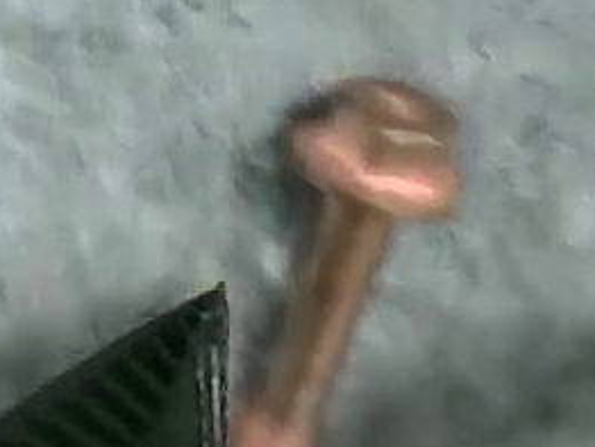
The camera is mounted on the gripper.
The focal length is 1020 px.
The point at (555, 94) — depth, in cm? Its depth is about 12.4 cm.
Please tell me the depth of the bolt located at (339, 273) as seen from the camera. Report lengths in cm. 13.0 cm.
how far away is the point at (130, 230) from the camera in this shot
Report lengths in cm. Roughly 13.6 cm.
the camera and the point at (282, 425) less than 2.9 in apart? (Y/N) N
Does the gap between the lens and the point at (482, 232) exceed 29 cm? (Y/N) N
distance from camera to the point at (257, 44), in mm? It's about 123 mm away.
